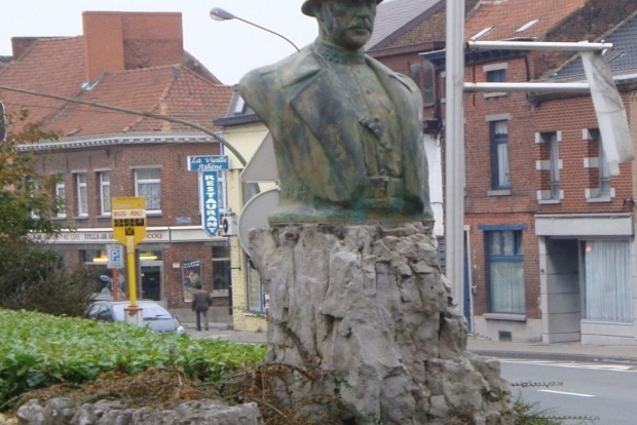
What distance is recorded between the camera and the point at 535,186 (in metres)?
41.8

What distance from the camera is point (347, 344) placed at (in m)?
8.23

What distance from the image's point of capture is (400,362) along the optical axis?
8.27 m

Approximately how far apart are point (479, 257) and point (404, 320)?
120 feet

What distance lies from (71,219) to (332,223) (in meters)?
57.0

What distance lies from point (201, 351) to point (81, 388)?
150cm

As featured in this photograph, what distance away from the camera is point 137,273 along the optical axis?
198 feet

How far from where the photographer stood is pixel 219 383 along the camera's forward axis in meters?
8.97

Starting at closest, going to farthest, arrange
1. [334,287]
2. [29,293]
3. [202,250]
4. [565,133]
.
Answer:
[334,287] → [29,293] → [565,133] → [202,250]

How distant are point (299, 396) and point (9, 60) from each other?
2713 inches

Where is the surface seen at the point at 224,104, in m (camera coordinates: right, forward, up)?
(-3.80, 63.96, 4.39)

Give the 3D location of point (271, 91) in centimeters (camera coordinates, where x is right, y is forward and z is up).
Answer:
(-26, 881, 67)

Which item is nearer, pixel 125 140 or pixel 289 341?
pixel 289 341

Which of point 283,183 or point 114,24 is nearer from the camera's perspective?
point 283,183

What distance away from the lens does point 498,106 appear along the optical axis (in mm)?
43249

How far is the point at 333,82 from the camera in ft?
28.8

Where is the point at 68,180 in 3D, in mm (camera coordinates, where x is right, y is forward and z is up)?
(-10202, 64504, 1320)

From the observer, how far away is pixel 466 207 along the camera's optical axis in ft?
148

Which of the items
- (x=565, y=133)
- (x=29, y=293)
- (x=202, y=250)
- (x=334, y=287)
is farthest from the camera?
(x=202, y=250)

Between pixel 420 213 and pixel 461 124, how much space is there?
8120 mm

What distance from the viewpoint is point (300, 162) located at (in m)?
8.75

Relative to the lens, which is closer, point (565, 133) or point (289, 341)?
point (289, 341)

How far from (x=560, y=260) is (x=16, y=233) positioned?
63.8 ft
